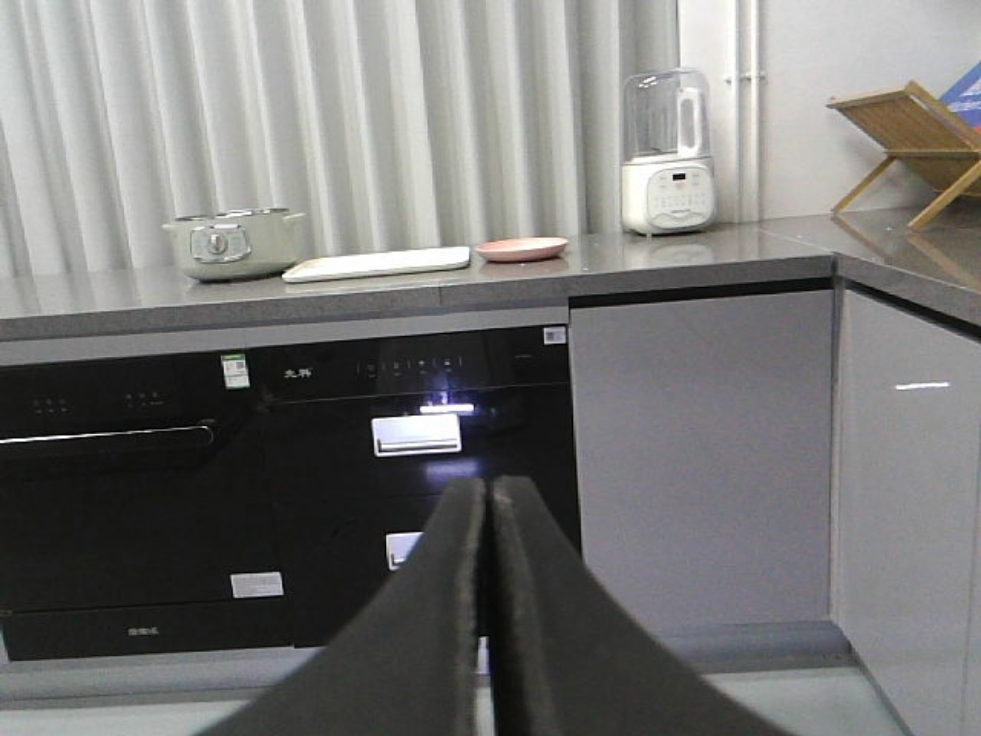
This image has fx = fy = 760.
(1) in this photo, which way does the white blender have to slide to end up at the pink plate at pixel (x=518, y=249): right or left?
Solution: left
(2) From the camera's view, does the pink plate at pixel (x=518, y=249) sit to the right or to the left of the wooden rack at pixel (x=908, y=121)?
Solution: left
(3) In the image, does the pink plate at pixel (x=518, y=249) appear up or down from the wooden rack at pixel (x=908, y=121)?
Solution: down
